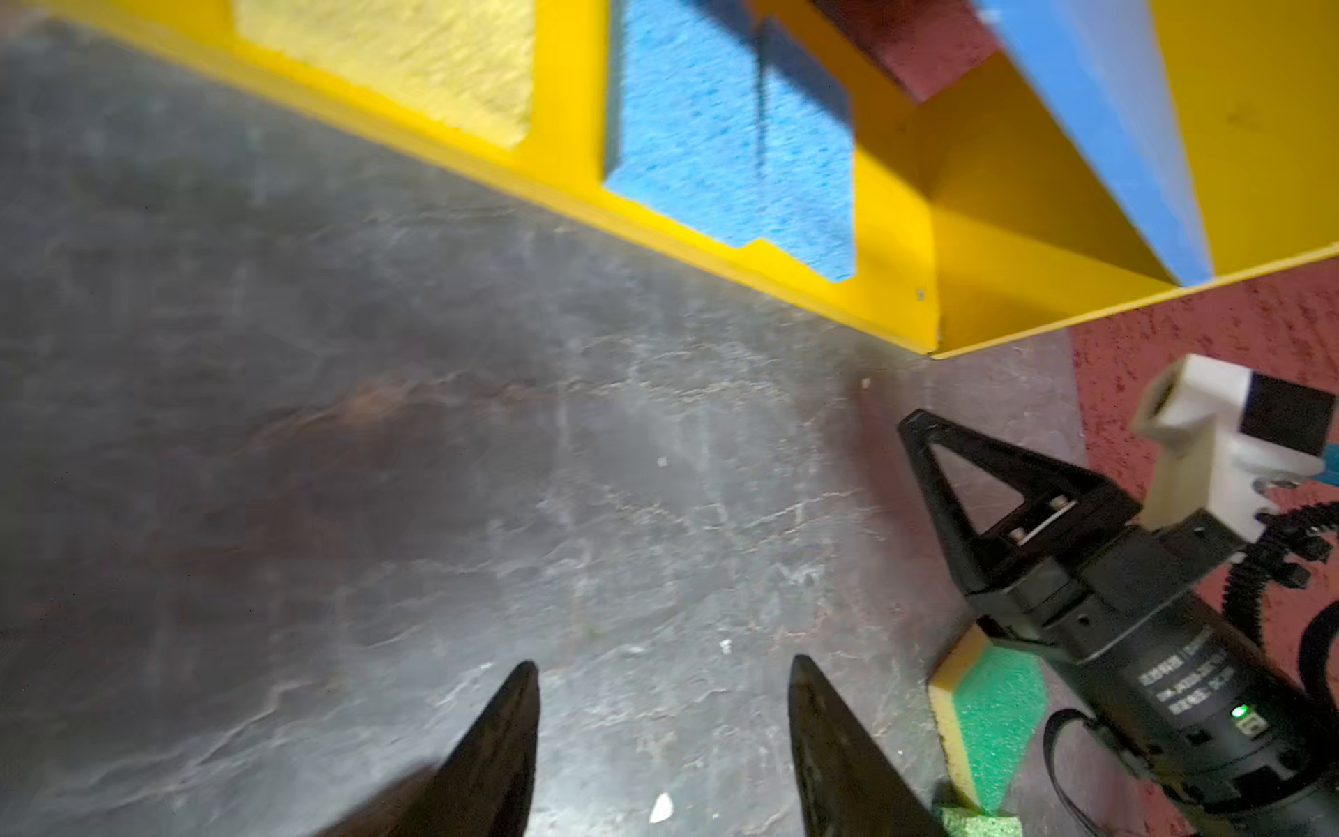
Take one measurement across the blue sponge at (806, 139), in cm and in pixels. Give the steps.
Real size ~ 12.4 cm
Endpoints: (806, 51), (808, 266)
Size in the image = sqrt((808 - 806)**2 + (266 - 51)**2) = 215 px
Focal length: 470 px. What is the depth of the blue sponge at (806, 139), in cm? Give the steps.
Depth = focal length * real size / size in the image = 470 * 12.4 / 215 = 27.1 cm
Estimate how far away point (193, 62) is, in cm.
12.9
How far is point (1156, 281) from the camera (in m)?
0.260
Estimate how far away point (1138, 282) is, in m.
0.266
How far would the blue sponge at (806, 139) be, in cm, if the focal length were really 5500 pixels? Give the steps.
Depth = focal length * real size / size in the image = 5500 * 12.4 / 215 = 317.2 cm
